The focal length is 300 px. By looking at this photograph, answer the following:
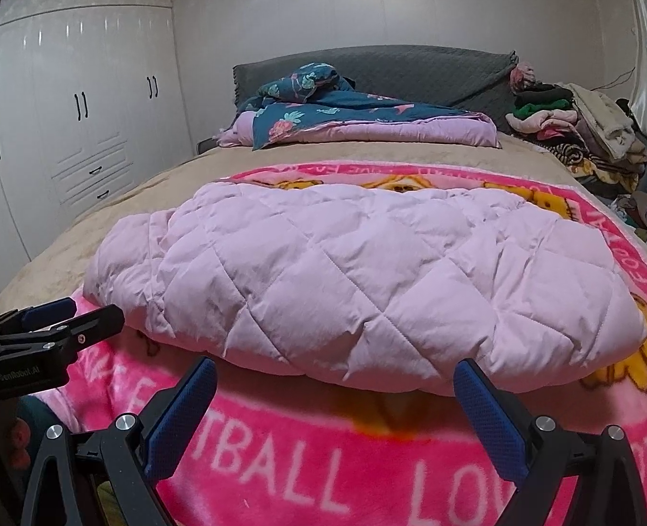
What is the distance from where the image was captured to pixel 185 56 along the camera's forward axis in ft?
7.05

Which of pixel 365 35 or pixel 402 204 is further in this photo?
pixel 365 35

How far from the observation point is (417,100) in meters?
1.75

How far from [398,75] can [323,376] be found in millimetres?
2146

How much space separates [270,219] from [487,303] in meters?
0.20

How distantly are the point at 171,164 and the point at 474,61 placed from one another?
275.3cm

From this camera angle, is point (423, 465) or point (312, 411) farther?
point (312, 411)

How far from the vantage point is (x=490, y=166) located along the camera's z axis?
2.711 feet

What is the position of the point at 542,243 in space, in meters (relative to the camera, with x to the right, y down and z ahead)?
(0.188, -0.020, 0.202)

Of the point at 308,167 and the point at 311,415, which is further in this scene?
the point at 308,167

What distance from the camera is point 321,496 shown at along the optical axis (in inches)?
5.93

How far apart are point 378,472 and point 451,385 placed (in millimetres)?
79

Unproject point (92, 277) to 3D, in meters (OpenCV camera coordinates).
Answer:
(-0.265, 0.012, 0.257)

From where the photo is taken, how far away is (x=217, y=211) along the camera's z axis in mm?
322

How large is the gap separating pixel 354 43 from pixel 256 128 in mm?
1203

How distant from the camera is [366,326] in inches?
6.90

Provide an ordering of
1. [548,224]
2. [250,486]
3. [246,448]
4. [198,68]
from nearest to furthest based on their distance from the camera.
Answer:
[250,486], [246,448], [548,224], [198,68]

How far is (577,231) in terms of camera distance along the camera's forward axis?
186mm

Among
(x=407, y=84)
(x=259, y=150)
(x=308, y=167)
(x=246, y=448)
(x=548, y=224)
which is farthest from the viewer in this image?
(x=407, y=84)

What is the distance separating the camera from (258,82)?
1.97 m

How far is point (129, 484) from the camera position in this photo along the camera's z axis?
1.62 inches

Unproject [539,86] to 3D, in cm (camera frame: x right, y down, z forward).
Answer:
(137.5, -117.8, 125.1)

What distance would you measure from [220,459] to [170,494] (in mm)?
55
